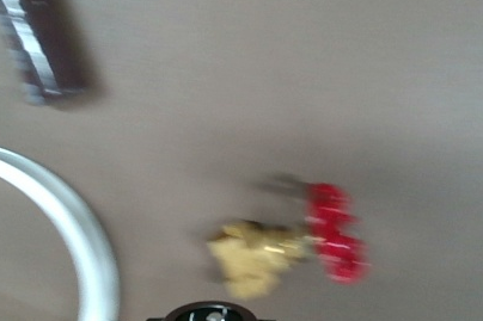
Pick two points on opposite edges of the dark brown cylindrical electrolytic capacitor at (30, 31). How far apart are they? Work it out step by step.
Real size ≈ 2.6 cm
Edge pixels: (8, 40), (61, 19)
Size in pixels = √((61 − 8)² + (40 − 19)²) = 57 px
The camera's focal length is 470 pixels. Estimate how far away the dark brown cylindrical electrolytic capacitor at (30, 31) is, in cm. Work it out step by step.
Depth = focal length × real size ÷ size in pixels = 470 × 2.6 ÷ 57 = 21.4 cm
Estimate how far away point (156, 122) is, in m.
0.243
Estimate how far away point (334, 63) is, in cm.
23.8
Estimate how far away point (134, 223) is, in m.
0.255
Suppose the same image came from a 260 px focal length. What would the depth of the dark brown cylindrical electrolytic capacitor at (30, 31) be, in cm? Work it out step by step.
Depth = focal length × real size ÷ size in pixels = 260 × 2.6 ÷ 57 = 11.9 cm
